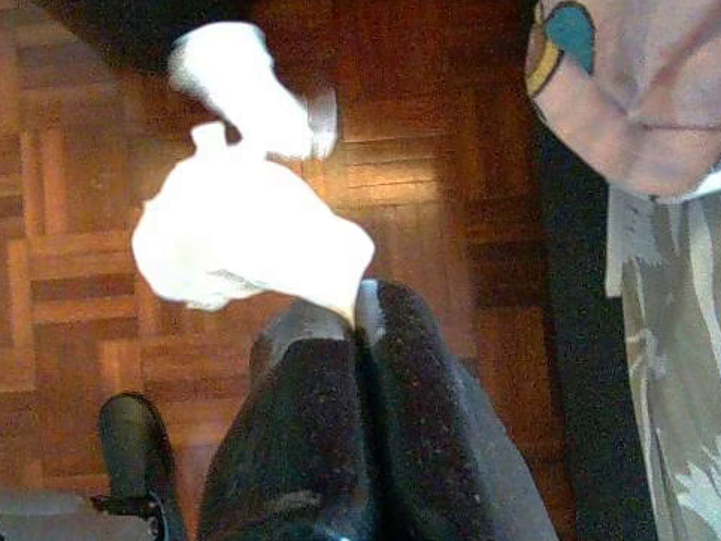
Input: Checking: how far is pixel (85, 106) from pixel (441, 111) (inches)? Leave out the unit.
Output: 16.0
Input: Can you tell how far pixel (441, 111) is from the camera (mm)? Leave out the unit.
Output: 686
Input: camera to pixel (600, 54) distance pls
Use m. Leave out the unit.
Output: 0.361
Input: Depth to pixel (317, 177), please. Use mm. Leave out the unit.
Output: 680
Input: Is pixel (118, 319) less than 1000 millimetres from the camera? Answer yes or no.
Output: yes
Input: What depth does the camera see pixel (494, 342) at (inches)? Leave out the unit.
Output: 26.7
